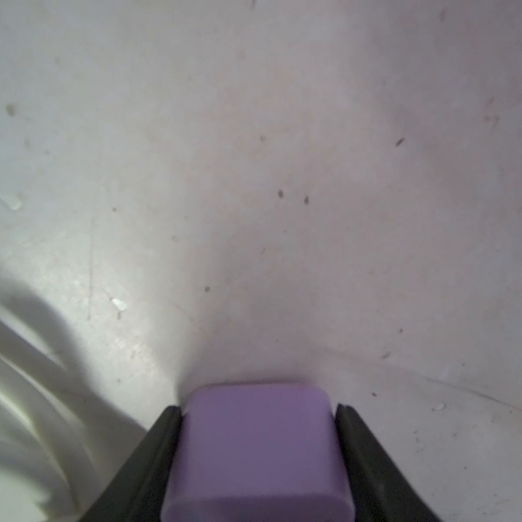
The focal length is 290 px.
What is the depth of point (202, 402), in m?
0.089
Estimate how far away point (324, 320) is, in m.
0.094
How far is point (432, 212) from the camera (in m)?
0.085
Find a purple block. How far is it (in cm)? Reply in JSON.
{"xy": [257, 464], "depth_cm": 7.5}
